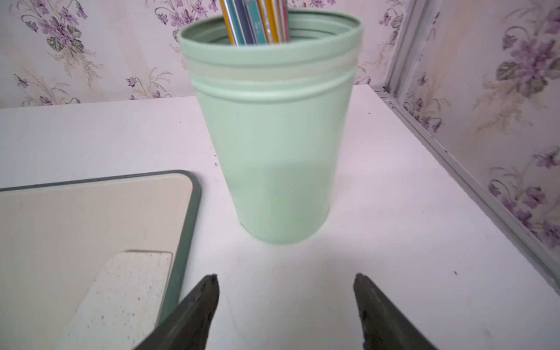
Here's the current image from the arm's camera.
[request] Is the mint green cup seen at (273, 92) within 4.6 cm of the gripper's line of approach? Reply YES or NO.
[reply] NO
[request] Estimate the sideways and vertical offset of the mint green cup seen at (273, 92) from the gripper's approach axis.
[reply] left: 0.4 cm, up: 7.9 cm
